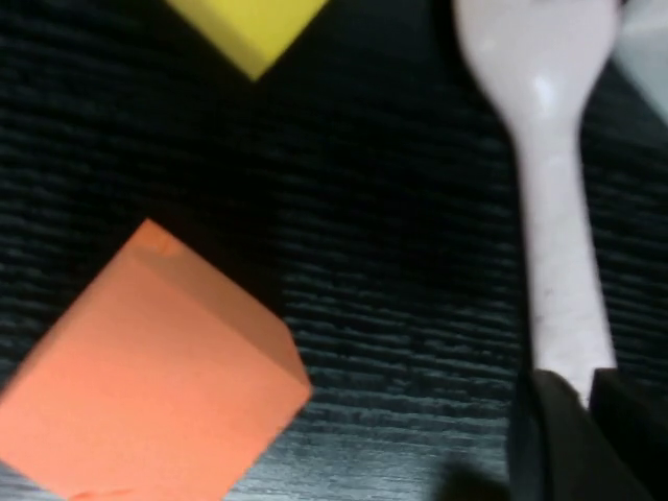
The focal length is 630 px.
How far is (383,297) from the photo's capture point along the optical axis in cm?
14.2

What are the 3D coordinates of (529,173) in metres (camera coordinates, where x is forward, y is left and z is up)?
(0.137, -0.043, 0.019)

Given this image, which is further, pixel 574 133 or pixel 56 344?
pixel 574 133

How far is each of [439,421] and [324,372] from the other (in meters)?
0.032

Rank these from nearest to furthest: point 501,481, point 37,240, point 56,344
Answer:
point 56,344
point 37,240
point 501,481

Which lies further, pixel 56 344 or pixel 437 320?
pixel 437 320

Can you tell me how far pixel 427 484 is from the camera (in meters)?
0.152

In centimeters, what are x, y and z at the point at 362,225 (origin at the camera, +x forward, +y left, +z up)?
(13.7, -0.7, 0.7)

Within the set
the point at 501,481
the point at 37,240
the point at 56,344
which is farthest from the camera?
the point at 501,481

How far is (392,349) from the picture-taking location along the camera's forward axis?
144 mm

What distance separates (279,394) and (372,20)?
8.0cm

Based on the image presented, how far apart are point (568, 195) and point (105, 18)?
10.0 cm

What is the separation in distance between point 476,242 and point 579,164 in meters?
0.030

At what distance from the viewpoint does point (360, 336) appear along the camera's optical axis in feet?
0.465

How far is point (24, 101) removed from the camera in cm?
11.9

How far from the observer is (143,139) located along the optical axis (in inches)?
4.90

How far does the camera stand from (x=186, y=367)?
0.091 meters

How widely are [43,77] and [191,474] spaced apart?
78mm

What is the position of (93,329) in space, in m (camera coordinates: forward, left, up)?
(0.088, 0.033, -0.010)

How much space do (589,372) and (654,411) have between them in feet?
0.156

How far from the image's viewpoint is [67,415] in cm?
8.9

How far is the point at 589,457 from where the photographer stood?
0.266 ft
